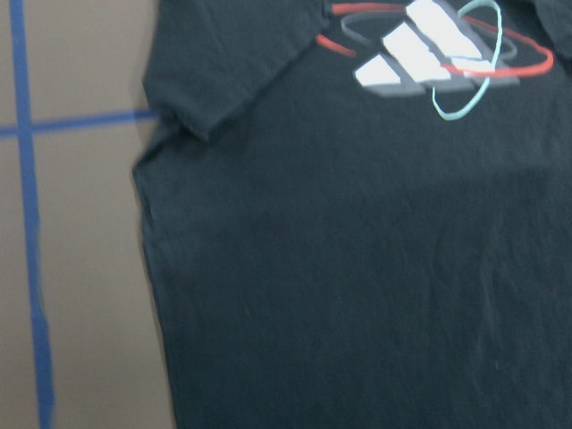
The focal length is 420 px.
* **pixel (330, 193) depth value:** 12.7 inches.
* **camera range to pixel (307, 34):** 14.5 inches.
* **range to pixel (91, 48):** 13.0 inches.
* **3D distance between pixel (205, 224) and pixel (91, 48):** 6.8 inches.
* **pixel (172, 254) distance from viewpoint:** 11.3 inches.
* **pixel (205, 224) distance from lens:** 11.7 inches.
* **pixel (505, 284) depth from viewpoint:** 12.7 inches.
